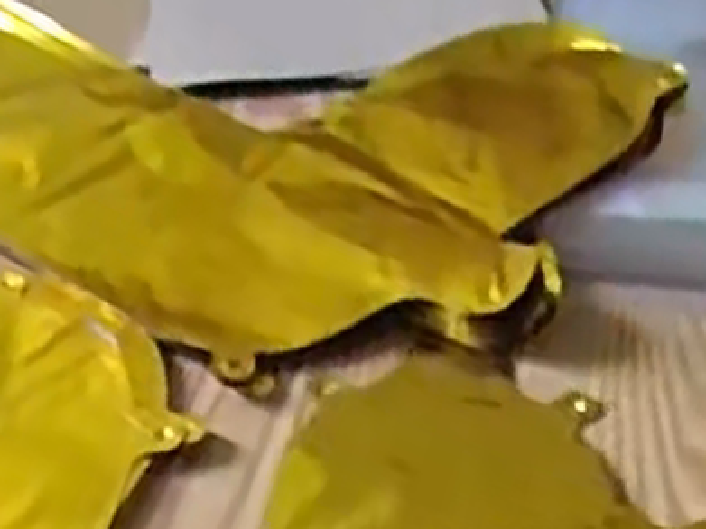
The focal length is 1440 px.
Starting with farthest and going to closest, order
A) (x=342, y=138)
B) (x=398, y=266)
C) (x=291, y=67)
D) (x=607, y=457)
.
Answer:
1. (x=291, y=67)
2. (x=342, y=138)
3. (x=398, y=266)
4. (x=607, y=457)

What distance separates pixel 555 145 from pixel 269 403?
6.84 inches

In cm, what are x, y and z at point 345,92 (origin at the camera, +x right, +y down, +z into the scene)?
(-0.4, -8.3, 69.9)

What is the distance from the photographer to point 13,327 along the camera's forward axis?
21.99 inches

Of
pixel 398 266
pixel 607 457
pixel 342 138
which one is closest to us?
pixel 607 457

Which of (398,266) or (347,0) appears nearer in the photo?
(398,266)

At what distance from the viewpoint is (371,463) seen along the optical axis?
1.649 feet

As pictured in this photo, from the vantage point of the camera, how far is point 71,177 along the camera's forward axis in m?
0.642

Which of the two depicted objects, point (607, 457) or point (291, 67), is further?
point (291, 67)

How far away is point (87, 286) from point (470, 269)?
154mm

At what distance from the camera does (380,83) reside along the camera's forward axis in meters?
0.695

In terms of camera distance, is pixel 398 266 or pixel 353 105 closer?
pixel 398 266

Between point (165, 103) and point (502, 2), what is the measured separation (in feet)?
0.639

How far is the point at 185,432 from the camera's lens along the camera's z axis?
1.692ft

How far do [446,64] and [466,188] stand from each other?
11.0 centimetres

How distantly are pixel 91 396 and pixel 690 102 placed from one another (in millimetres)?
299

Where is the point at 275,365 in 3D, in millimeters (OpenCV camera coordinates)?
(-29, 38, 541)

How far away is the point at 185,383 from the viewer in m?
0.533

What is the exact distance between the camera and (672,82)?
0.625 metres

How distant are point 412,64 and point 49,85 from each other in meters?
0.174

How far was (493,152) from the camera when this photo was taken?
2.007ft

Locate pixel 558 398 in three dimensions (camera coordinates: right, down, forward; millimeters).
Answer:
(76, 49, 528)

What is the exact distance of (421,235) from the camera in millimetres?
580
